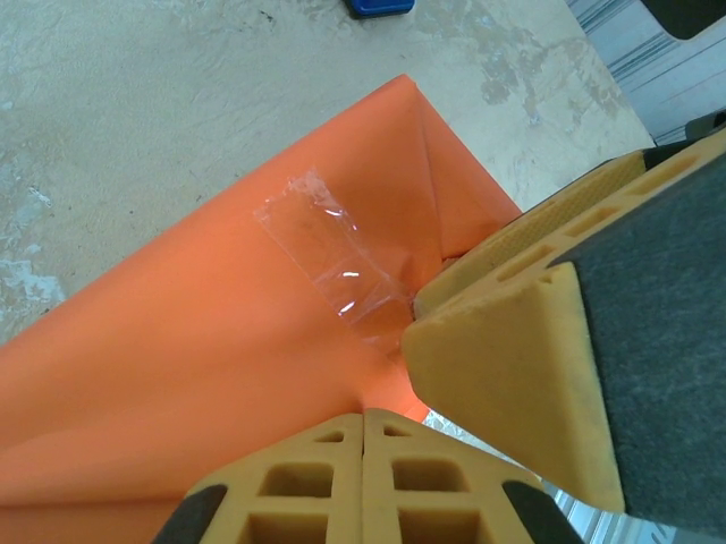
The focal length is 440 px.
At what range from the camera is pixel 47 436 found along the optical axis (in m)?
0.070

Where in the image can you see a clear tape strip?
(329, 255)

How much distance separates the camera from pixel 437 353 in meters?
0.079

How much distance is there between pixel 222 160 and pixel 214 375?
0.201m

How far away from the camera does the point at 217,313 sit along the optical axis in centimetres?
8.3

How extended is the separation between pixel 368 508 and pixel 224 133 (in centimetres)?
24.5

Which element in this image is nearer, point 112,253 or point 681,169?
point 681,169

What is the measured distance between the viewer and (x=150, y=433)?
7.4cm

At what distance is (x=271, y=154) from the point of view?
0.893 feet

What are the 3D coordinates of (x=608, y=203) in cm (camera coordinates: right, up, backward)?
(3.9, 1.0, -6.9)

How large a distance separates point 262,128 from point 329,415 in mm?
224

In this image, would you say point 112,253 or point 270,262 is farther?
point 112,253

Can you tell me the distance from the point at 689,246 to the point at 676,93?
2.140 feet

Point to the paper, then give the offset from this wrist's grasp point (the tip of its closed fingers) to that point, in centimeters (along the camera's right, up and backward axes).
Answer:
[204, 340], offset (-2.9, 2.1, 1.2)

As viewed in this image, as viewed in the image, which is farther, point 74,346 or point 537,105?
point 537,105

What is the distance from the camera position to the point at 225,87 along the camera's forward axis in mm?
267

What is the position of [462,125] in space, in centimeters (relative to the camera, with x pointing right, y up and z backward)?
(8.5, 11.8, -36.2)

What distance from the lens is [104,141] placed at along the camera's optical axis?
0.745 ft

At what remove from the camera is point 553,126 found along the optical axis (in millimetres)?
425
